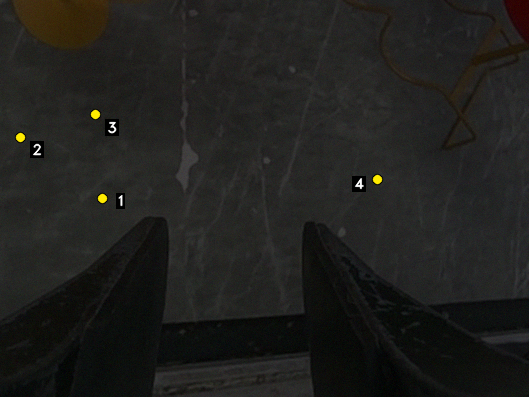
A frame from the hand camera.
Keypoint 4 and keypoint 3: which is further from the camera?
keypoint 4
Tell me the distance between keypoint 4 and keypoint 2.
0.356m
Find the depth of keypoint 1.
0.477m
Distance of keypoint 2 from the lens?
0.443m
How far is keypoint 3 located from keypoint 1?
0.063m
